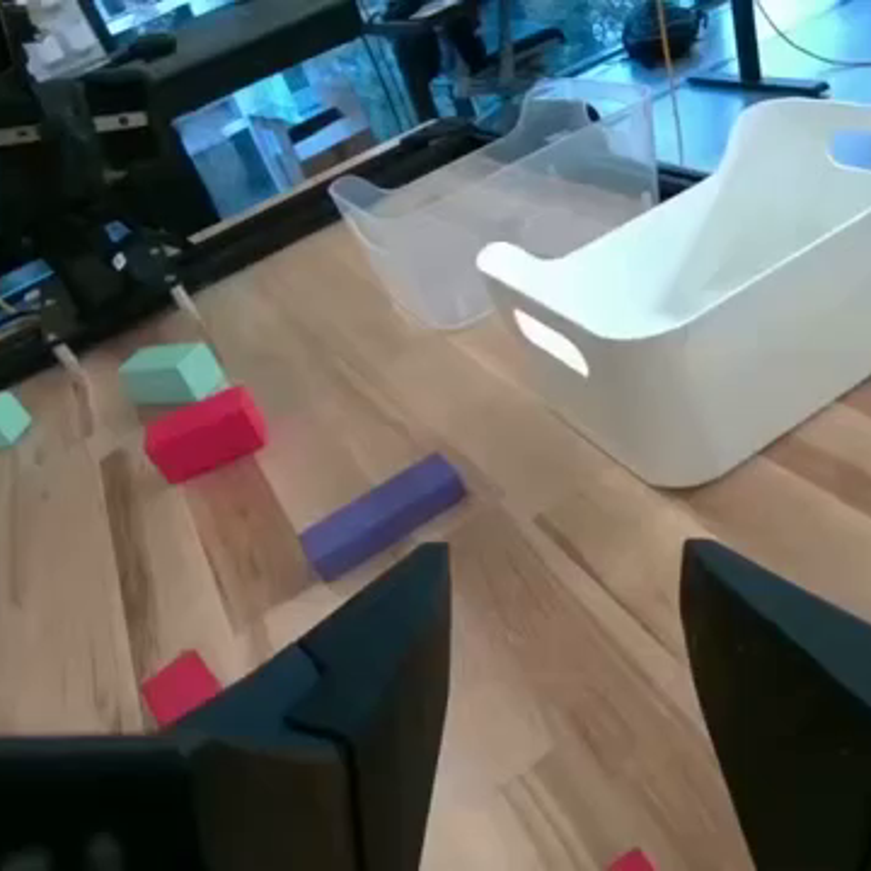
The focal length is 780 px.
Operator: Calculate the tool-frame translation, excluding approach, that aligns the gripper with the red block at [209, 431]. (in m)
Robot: You'd move 0.18 meters to the left and 0.10 meters down.
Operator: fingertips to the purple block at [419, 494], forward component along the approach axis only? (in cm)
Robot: About 23 centimeters, forward only.
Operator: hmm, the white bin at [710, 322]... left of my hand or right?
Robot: Easy: right.
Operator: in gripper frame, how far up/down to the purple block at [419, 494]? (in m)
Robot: It's 0.09 meters down in the gripper's frame.
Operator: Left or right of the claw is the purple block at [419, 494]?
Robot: Left for the purple block at [419, 494].
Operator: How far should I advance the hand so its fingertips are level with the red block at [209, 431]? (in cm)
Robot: About 32 centimeters along the axis.
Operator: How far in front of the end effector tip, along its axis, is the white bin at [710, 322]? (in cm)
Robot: 17 centimeters or so.
